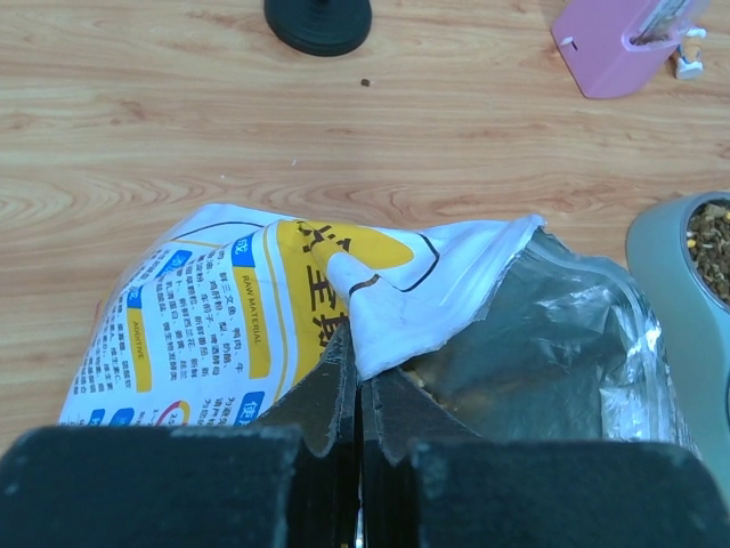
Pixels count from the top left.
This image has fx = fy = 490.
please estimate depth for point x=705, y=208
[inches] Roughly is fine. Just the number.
19
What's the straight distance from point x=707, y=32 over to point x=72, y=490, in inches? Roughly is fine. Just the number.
33
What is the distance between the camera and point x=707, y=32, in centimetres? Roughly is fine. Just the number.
64
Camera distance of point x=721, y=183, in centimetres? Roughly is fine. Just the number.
56
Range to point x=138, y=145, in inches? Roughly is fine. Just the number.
17
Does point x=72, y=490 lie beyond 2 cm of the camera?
yes
